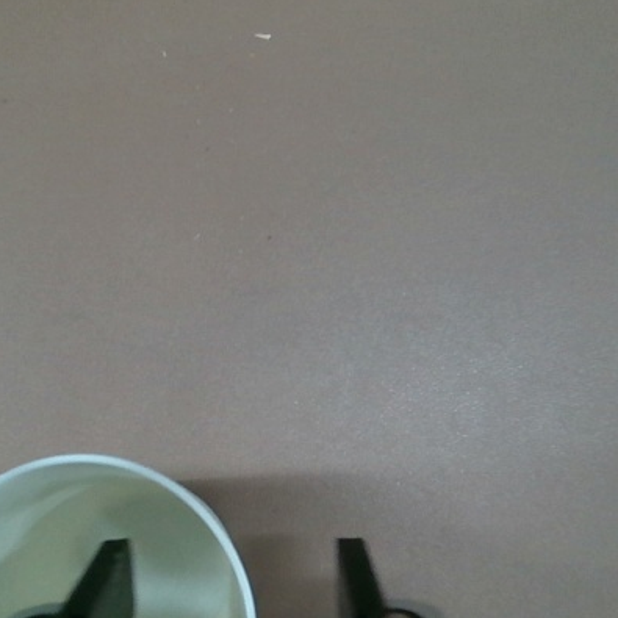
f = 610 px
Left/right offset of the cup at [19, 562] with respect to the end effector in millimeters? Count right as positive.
-59
